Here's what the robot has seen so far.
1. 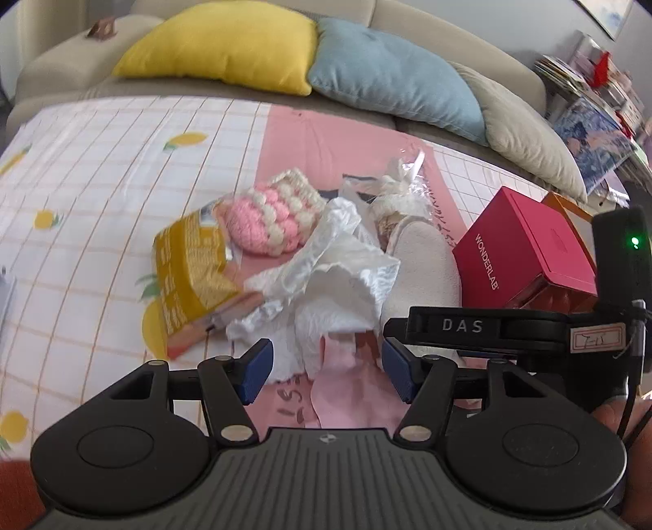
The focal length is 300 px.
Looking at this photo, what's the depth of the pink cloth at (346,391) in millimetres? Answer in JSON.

{"answer_mm": 227}

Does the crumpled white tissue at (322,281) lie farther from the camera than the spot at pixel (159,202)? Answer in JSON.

{"answer": false}

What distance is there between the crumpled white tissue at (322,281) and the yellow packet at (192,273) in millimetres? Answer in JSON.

{"answer_mm": 90}

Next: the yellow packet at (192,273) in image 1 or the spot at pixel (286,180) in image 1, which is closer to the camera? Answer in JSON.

{"answer": "yellow packet at (192,273) in image 1"}

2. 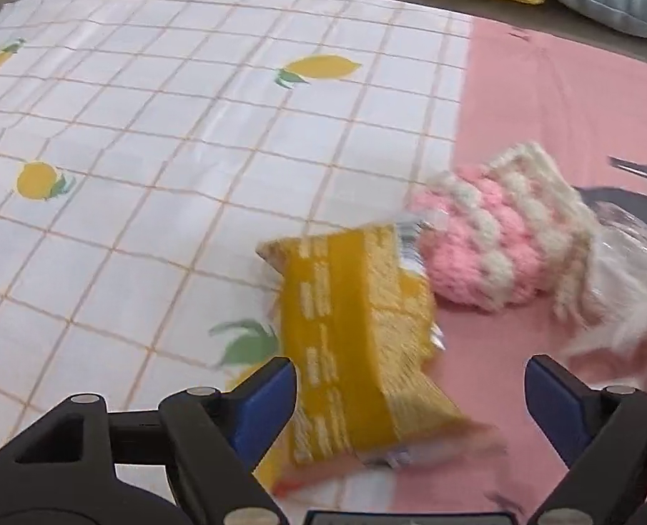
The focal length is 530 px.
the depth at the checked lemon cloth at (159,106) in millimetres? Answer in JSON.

{"answer_mm": 355}

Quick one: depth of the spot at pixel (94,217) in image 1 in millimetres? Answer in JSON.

{"answer_mm": 253}

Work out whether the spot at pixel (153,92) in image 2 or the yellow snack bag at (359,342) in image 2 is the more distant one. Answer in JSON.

{"answer": "spot at pixel (153,92) in image 2"}

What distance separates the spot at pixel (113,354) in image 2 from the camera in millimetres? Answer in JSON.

{"answer_mm": 235}

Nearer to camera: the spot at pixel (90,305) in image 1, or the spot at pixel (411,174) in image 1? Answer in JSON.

{"answer": "spot at pixel (90,305) in image 1"}

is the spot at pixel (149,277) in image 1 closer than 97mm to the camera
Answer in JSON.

{"answer": false}

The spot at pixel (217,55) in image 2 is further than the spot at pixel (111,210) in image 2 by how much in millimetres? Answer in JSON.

{"answer_mm": 107}

